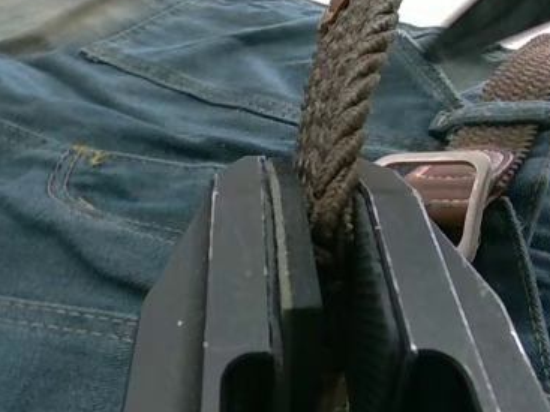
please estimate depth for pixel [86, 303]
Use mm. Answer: 182 millimetres.
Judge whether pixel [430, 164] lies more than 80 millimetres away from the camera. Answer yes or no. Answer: Yes.
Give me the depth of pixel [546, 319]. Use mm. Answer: 180 millimetres.
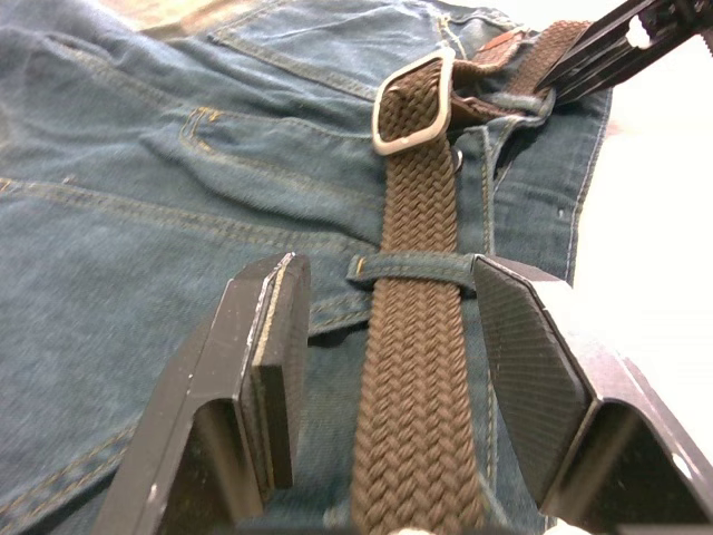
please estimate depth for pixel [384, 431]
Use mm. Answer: 130 millimetres.
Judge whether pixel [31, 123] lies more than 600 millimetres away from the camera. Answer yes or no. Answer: No.
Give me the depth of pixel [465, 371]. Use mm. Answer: 143 millimetres.
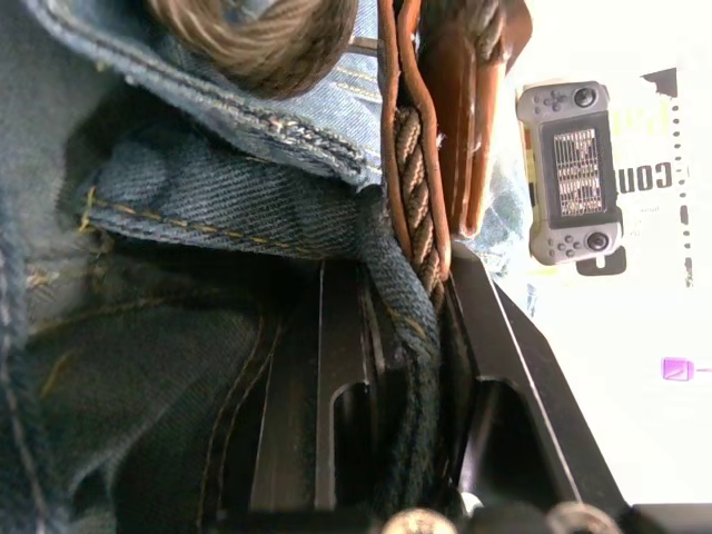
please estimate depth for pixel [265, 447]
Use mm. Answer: 53 millimetres.
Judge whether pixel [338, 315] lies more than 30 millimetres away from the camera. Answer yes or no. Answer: Yes.
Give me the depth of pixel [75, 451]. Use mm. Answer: 62 millimetres.
